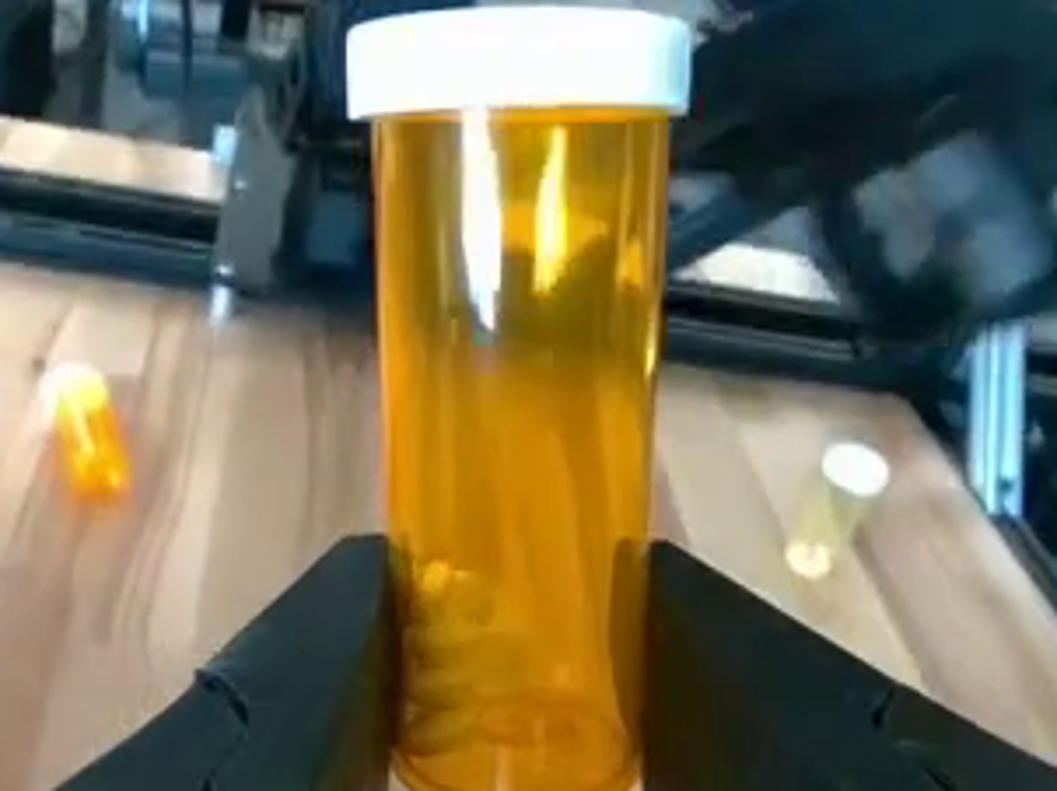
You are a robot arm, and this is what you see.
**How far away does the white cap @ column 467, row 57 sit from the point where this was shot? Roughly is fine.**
It's 9 centimeters away.

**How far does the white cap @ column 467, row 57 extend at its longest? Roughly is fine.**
It comes to about 3 centimeters.

